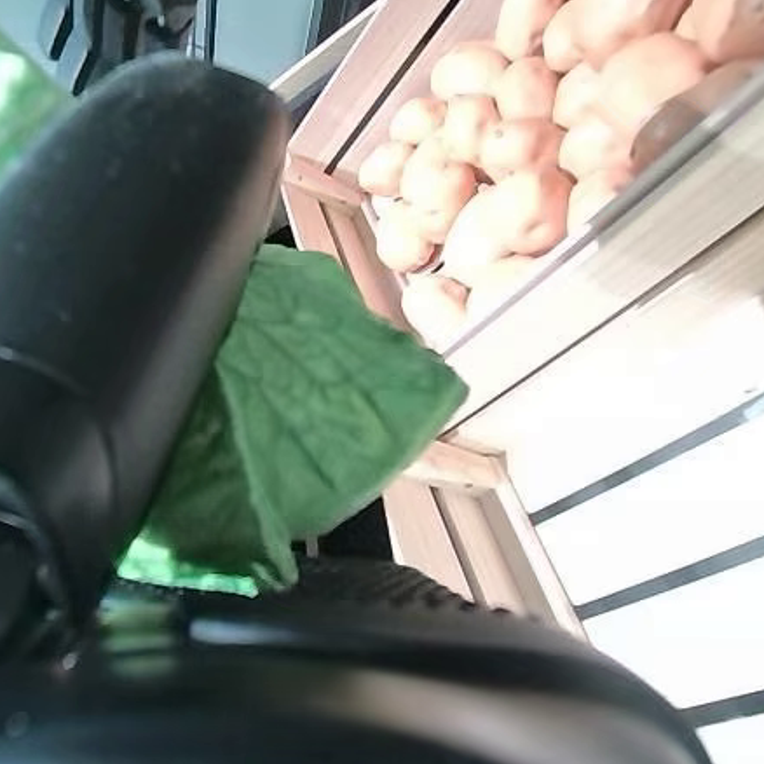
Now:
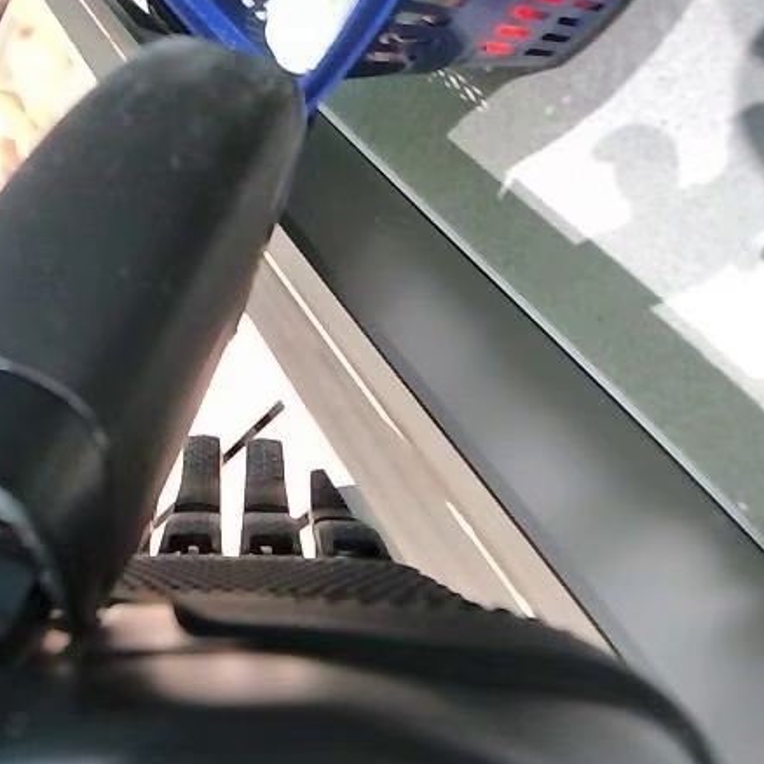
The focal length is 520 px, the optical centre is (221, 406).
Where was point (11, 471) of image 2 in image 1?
on the gripper
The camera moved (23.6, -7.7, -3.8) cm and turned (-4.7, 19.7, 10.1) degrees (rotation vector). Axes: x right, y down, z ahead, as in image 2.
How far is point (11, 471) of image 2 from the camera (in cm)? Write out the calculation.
In image 1: it moves with the camera, so can't triangulate
Depth ≈ 5.3 cm
